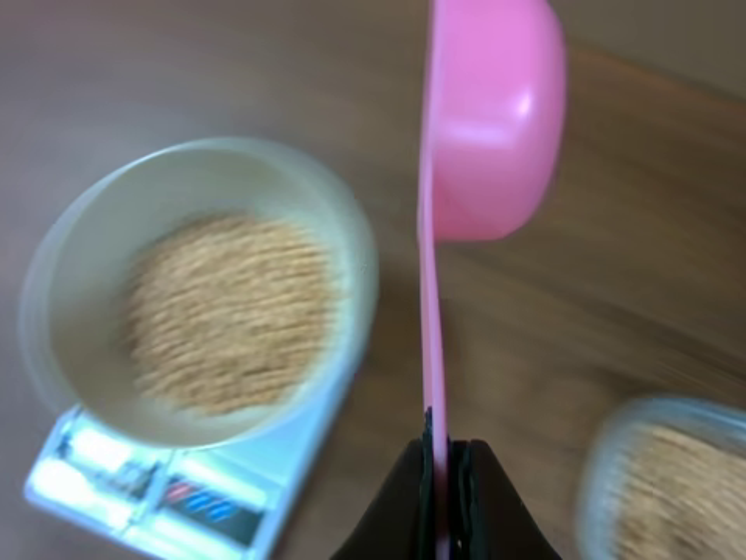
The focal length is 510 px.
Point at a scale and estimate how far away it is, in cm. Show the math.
Pixel: (193, 504)
Edges: (29, 499), (310, 467)
Apparent span = √((310 − 29)² + (499 − 467)²) = 283 px
Actual span ≈ 17.9 cm
Depth = focal length × actual span ÷ apparent span = 510 × 17.9 ÷ 283 = 32.3 cm
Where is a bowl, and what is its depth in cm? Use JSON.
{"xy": [213, 176], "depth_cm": 30.0}
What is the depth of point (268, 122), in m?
0.407
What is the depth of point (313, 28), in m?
0.439
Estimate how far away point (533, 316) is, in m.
0.366
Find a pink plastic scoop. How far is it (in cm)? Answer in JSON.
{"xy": [493, 100], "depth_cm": 10.3}
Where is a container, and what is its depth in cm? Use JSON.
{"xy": [742, 434], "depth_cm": 28.1}
